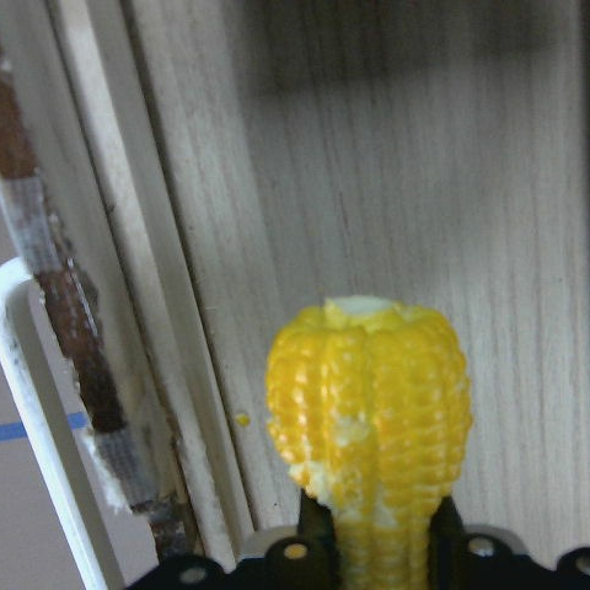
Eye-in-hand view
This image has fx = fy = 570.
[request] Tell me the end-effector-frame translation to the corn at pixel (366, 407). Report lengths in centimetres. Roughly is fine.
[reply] left 0 centimetres, then up 4 centimetres, then back 3 centimetres
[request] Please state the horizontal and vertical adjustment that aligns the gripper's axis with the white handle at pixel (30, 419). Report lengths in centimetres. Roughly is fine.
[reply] left 10 centimetres, then up 2 centimetres
